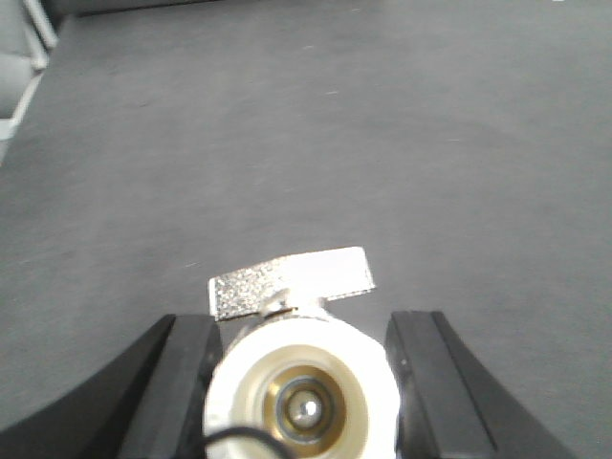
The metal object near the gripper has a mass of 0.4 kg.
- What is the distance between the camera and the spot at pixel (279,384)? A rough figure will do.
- 112mm
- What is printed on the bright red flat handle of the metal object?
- The flat handle is silver, not red.
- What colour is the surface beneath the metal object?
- Dark grey
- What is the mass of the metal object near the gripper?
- The metal object has a mass of 0.4 kg.
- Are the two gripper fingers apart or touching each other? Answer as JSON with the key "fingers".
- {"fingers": "apart"}
